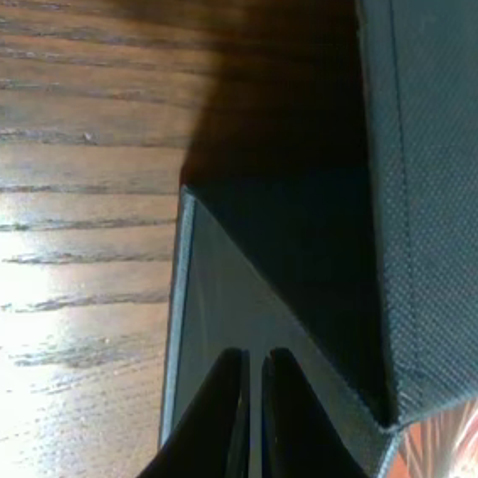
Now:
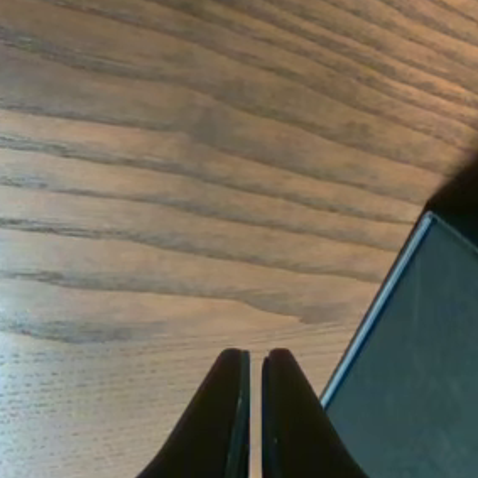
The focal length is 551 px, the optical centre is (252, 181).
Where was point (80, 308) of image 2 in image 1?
out of view
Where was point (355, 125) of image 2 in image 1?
out of view
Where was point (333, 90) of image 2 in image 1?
out of view
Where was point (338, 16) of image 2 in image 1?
out of view
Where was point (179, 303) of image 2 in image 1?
out of view
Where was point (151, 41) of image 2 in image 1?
out of view
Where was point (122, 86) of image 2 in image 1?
out of view
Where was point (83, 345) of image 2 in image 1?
out of view
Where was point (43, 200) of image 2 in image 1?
out of view
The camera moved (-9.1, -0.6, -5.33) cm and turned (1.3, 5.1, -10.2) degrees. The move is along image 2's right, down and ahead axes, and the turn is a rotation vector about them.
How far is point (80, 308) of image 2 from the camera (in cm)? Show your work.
Match in image 1: out of view, so can't triangulate
Estimated depth ≈ 15.0 cm
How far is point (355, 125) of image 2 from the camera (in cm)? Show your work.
Match in image 1: out of view, so can't triangulate
Estimated depth ≈ 16.0 cm
